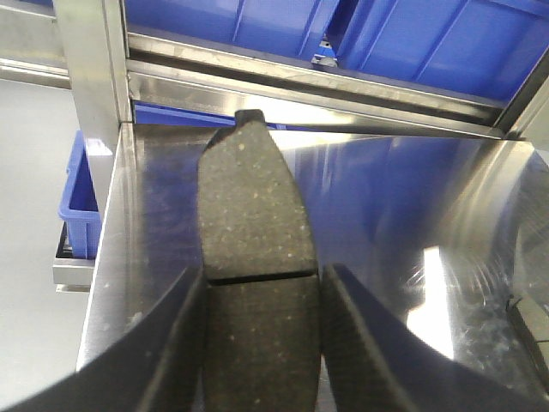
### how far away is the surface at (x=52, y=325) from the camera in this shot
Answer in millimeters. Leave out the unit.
1163

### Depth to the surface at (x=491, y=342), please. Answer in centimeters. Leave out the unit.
41.5

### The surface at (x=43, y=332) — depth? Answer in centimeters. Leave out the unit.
114.6

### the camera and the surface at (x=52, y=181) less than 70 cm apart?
No

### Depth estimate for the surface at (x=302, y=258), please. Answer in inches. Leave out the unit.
4.7

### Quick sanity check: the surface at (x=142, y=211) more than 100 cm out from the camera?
No

